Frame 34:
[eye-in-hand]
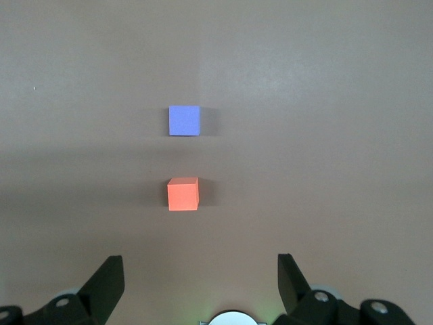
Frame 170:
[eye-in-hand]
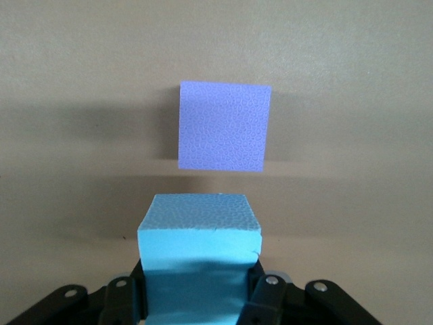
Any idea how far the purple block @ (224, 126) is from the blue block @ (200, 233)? about 79 millimeters
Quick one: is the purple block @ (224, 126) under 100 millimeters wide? yes
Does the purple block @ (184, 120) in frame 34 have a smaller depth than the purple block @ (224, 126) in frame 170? no
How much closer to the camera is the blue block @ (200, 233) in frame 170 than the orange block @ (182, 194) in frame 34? 450 millimeters
